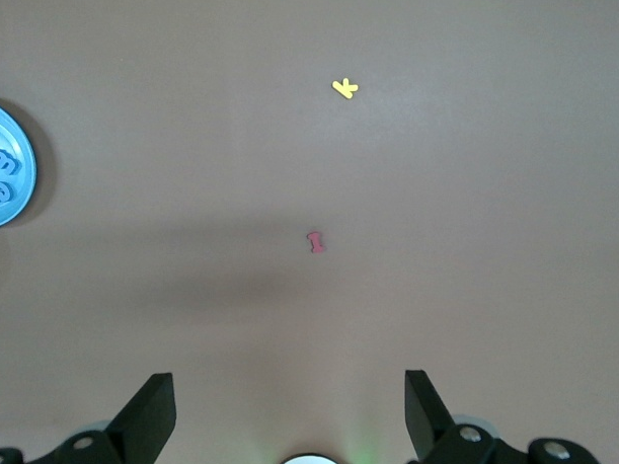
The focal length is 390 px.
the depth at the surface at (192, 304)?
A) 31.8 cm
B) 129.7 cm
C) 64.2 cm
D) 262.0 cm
C
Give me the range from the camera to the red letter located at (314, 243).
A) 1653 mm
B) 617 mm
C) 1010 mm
B
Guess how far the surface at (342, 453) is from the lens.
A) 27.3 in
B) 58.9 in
A
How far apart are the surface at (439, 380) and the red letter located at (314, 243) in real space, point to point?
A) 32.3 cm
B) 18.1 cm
A
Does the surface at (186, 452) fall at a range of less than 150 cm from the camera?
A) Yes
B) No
A
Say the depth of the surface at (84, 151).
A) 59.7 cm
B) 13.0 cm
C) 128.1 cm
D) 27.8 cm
A
